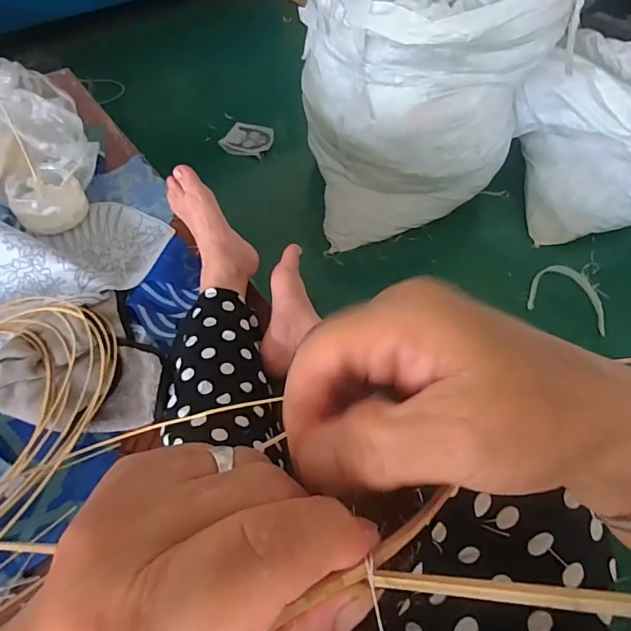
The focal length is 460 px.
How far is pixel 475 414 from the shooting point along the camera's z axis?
12.5 cm

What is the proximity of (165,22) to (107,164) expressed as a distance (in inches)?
73.38

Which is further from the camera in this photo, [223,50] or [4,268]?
[223,50]

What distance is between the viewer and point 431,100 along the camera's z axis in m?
1.262

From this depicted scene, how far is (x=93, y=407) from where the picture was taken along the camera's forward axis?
2.024 feet

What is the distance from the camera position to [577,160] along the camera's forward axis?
1592mm

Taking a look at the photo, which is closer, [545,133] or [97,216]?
[97,216]

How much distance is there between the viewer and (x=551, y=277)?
156.2 centimetres

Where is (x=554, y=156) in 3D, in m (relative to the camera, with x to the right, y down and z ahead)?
(0.898, -0.602, 1.632)

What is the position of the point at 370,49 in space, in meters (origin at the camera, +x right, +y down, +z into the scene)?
(0.154, -0.727, 1.197)

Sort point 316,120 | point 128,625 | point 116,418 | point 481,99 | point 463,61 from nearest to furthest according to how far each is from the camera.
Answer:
point 128,625 < point 116,418 < point 463,61 < point 481,99 < point 316,120

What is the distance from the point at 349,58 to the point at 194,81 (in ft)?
5.290

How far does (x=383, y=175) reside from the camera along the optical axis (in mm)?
1545

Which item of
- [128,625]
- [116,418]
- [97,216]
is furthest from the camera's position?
[97,216]

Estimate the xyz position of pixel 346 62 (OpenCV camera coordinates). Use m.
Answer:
(0.091, -0.713, 1.237)

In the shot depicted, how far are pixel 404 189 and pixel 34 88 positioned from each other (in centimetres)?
111.9

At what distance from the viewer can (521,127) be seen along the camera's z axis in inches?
67.41

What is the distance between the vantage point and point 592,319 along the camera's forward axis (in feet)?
4.942

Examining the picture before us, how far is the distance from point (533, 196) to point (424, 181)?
1.629ft

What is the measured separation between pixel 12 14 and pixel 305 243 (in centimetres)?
171.6

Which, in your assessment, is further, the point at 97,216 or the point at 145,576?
the point at 97,216

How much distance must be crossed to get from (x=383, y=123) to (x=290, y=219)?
2.754 ft

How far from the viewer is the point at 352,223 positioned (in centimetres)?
169.5
